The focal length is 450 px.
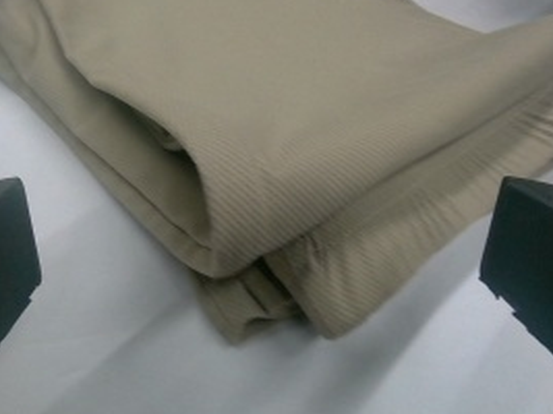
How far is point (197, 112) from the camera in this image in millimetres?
90

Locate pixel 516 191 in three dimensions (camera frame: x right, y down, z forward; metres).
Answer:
(0.040, -0.003, 0.079)

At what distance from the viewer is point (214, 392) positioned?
0.361 ft

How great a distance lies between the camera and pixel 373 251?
0.378ft

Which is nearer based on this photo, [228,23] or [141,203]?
[141,203]

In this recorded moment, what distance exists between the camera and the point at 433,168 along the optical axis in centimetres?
12.0

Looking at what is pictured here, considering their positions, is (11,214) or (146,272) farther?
(146,272)

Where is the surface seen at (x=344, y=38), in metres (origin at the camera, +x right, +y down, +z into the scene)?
(0.026, -0.067, 0.182)

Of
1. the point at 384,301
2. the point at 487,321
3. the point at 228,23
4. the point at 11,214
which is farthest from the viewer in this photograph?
the point at 228,23

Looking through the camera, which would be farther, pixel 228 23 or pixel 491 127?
pixel 228 23

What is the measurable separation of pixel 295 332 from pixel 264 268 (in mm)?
19

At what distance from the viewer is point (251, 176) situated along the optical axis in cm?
9.4

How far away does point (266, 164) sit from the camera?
96 millimetres

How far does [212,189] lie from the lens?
0.294 ft

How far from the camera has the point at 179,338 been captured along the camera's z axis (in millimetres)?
116

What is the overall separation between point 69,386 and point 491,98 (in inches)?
5.05

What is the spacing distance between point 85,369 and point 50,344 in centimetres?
1.2

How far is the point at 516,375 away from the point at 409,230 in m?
0.051

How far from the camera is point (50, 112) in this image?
0.478 feet

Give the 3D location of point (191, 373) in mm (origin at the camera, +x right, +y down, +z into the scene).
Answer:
(-22, 42, 111)

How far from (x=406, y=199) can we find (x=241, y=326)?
56 mm

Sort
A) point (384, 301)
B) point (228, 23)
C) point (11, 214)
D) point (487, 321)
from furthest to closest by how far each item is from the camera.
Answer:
point (228, 23)
point (487, 321)
point (384, 301)
point (11, 214)

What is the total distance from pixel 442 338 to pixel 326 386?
1.47 inches
